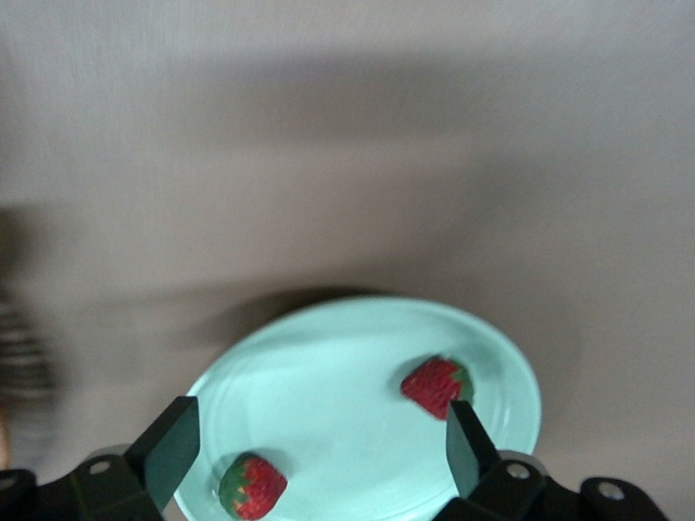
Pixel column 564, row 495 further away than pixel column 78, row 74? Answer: no
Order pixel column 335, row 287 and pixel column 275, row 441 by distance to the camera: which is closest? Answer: pixel column 335, row 287
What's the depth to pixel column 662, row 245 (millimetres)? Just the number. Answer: 225
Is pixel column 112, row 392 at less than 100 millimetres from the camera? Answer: no
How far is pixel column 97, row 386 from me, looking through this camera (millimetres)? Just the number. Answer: 212
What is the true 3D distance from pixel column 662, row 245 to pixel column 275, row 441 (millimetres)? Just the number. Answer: 240
